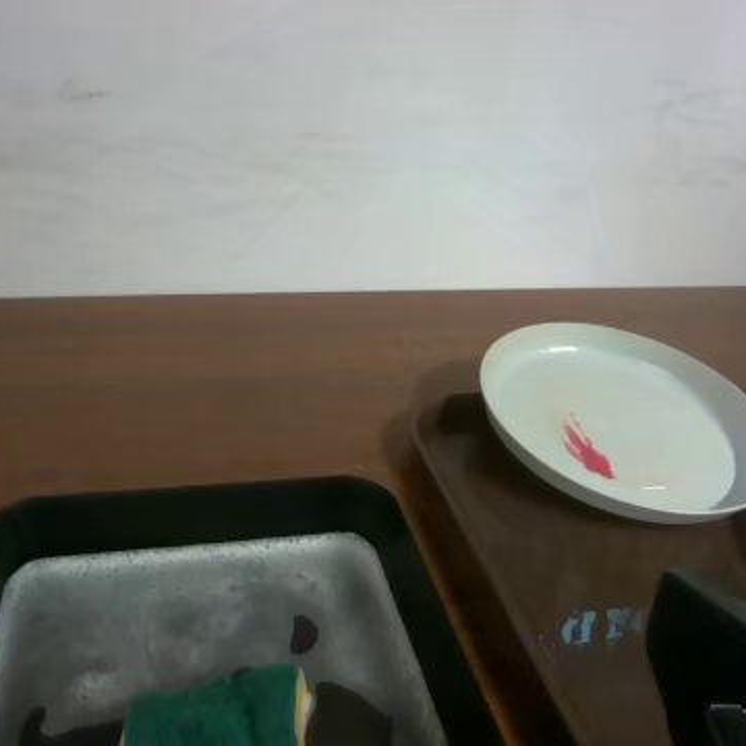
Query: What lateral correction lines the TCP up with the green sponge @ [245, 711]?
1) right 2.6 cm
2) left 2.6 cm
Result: 2)
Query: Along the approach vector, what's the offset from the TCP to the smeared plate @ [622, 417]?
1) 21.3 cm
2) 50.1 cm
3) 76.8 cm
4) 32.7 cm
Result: 4)
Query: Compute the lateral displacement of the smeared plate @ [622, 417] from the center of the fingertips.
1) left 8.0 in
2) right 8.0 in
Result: 2)
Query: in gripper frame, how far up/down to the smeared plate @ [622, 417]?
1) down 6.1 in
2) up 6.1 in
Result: 1)
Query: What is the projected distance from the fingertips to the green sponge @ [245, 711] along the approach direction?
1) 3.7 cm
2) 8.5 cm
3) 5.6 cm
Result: 2)
